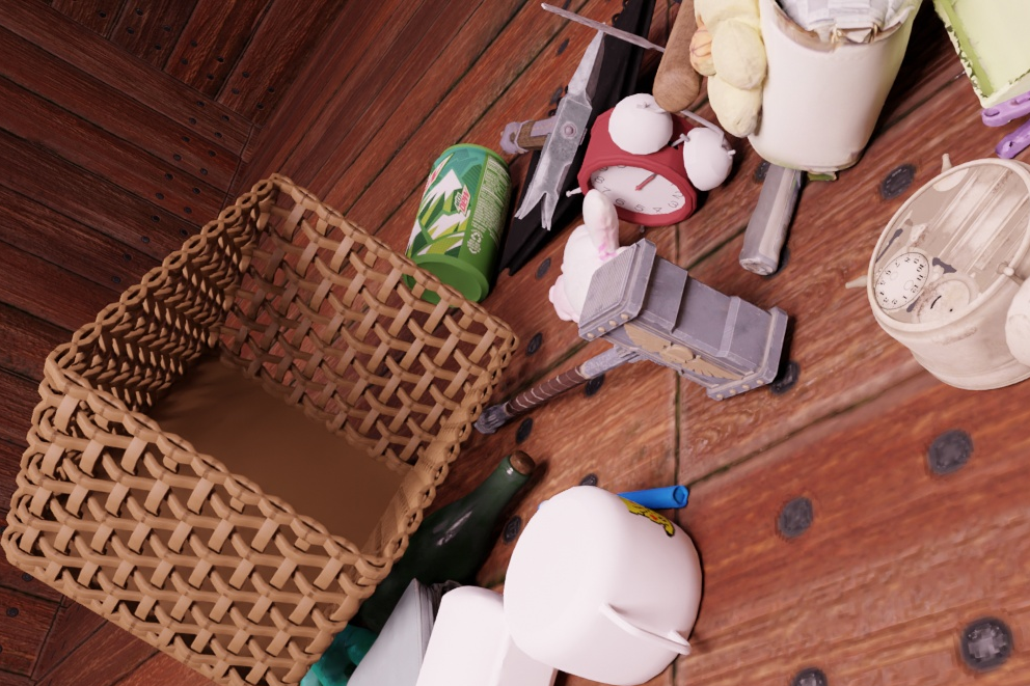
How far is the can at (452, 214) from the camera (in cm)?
91.2
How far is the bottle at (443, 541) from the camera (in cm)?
67.5
